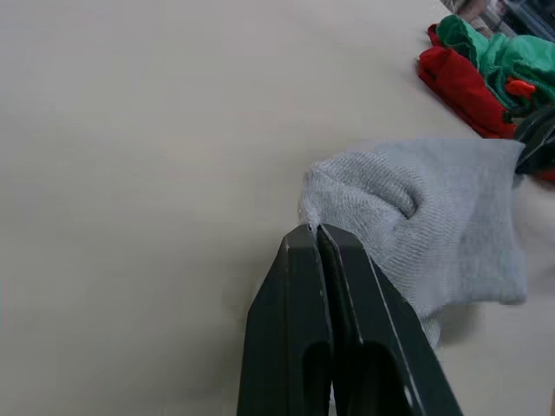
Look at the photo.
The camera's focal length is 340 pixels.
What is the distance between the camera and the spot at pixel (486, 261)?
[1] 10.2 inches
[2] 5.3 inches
[2]
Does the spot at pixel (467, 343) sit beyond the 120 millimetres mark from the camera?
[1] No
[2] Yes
[2]
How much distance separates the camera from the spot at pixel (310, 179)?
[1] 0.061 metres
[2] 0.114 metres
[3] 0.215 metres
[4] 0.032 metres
[2]
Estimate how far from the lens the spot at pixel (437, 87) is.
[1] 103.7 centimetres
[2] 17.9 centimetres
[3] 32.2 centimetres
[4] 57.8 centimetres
[3]
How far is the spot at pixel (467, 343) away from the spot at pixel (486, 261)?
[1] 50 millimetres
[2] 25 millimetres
[1]
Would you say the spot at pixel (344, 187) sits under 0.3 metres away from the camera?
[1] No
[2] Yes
[2]
